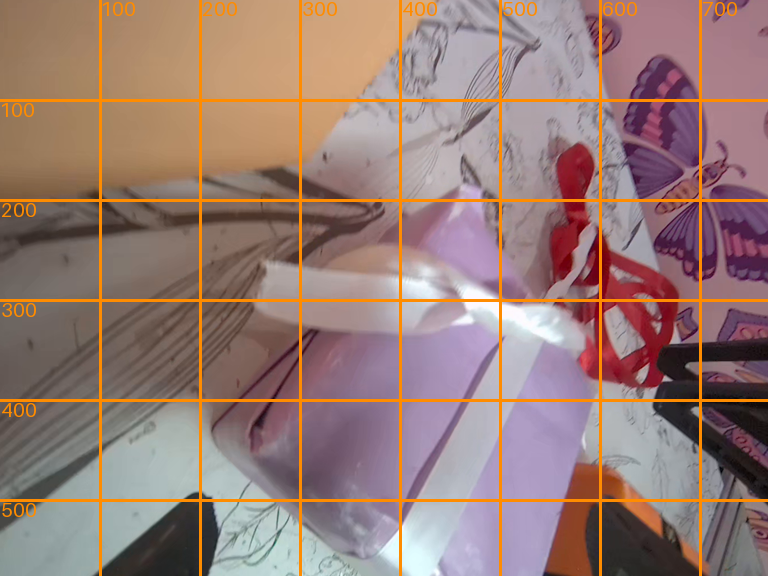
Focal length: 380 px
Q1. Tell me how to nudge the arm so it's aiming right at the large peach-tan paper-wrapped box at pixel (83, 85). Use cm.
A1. left: 8.2 centimeters; up: 9.0 centimeters

